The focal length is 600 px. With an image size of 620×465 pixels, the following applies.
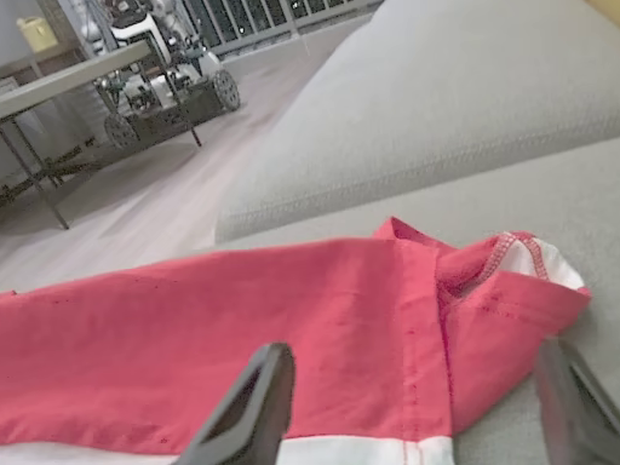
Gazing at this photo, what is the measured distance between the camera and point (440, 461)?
195 millimetres

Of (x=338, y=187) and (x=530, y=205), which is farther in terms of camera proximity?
(x=338, y=187)

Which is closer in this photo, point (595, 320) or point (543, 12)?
point (595, 320)

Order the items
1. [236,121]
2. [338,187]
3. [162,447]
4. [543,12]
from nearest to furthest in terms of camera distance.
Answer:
[162,447]
[338,187]
[543,12]
[236,121]

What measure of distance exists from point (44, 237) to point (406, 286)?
7.399ft

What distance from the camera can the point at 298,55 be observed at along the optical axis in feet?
12.25

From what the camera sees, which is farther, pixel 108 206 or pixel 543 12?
pixel 108 206

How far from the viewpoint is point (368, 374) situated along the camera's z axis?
0.21m

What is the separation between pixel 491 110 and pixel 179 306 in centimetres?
46.9

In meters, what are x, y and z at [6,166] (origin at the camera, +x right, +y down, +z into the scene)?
(-1.226, -0.266, 2.702)

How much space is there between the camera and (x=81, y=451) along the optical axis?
217 millimetres

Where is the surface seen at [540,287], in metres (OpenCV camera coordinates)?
(0.086, 0.021, 0.216)

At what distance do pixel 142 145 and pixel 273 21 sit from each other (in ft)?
5.07

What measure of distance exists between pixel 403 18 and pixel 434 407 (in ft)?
3.87

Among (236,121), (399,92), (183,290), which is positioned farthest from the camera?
(236,121)

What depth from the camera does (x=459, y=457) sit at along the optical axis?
209mm

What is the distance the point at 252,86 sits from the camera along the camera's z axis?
135.35 inches

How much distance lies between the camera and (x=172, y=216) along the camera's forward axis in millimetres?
1931

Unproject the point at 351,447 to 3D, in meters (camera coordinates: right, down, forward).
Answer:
(0.014, 0.072, 0.199)

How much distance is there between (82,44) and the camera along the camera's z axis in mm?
3247

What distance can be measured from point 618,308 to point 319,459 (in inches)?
5.56

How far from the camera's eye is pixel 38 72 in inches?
115.27

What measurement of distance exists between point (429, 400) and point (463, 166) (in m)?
0.43
